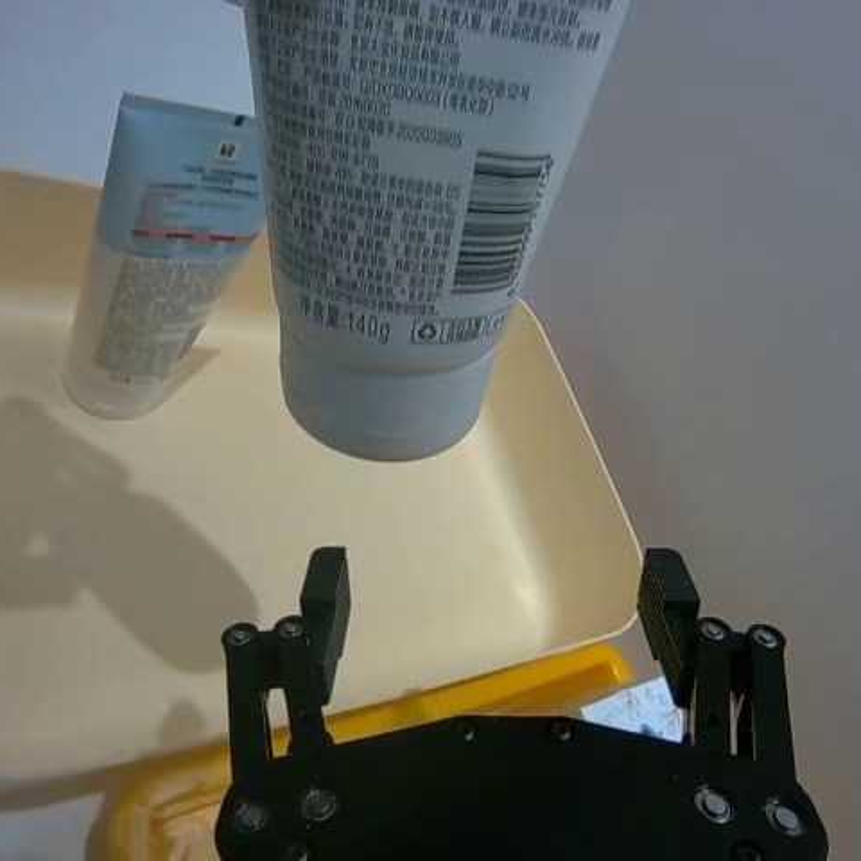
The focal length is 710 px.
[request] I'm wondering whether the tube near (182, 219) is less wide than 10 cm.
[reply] yes
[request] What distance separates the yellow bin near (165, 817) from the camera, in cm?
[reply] 21 cm, roughly.
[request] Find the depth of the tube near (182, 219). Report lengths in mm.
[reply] It's roughly 263 mm from the lens.
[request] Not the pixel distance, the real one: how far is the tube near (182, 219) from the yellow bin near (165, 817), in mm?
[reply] Best guess: 204 mm.
